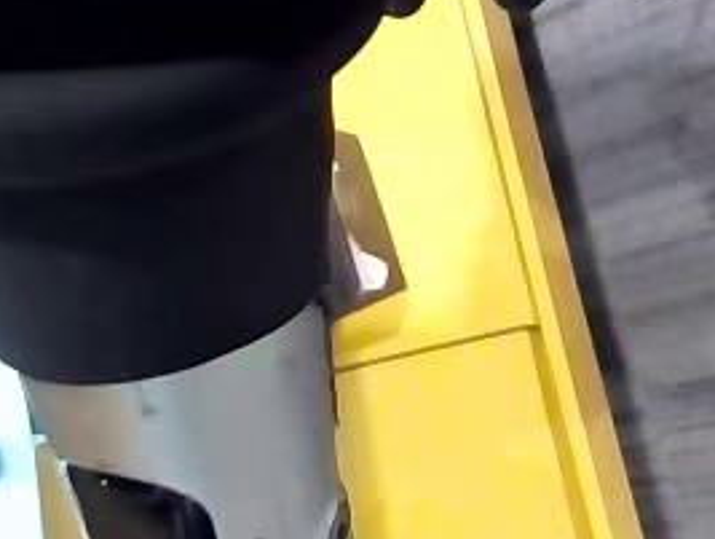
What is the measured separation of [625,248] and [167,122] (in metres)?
0.628

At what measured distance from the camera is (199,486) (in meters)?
0.064

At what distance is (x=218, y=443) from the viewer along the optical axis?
0.063 m

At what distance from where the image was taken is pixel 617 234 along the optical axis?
0.638 metres

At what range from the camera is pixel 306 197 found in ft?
0.198

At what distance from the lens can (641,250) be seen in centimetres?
62.8

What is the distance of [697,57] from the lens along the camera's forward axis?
601 millimetres

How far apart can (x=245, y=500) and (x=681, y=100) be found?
0.620m

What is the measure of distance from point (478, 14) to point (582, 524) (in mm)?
291

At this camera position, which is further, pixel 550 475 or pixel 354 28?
pixel 550 475

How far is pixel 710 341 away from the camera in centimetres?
60.0

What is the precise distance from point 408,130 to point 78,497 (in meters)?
0.433

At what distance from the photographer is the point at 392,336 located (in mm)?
490

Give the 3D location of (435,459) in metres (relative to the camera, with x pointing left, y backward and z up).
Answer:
(-0.045, -0.474, -0.106)

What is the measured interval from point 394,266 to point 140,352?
1.404 ft

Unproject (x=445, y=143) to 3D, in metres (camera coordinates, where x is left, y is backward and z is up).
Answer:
(-0.053, -0.473, 0.075)

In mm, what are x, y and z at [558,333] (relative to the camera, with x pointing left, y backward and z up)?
(-110, -443, -34)

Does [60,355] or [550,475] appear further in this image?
[550,475]

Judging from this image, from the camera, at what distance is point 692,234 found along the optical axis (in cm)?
60.6
